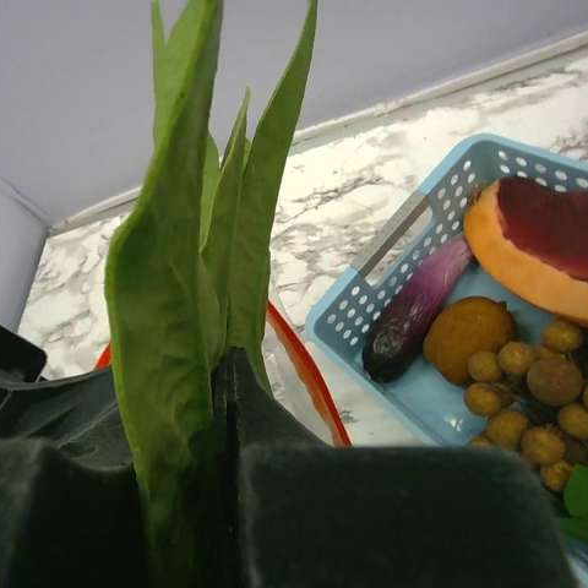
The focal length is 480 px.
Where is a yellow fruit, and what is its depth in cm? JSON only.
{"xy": [578, 423], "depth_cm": 27.2}
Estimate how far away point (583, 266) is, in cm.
28.3
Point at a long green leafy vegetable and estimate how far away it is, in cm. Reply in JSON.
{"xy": [186, 282], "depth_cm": 7.8}
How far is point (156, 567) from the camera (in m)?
0.063
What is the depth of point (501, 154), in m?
0.366
